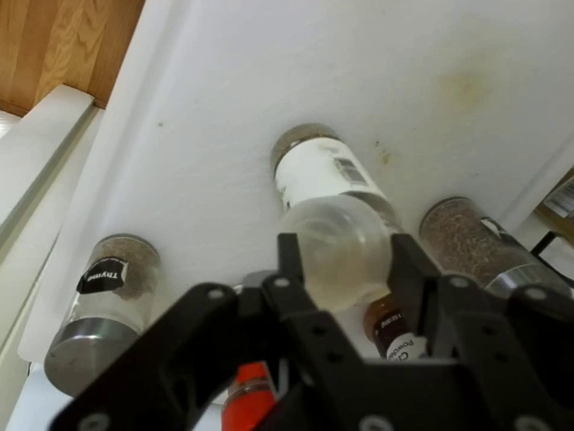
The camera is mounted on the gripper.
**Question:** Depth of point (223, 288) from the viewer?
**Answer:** 119 mm

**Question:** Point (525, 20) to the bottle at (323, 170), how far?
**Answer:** 148 mm

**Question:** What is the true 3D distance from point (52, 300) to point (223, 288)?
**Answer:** 223 mm

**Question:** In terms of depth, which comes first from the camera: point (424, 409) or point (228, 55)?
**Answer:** point (424, 409)

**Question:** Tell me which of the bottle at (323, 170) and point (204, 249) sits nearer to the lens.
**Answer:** the bottle at (323, 170)

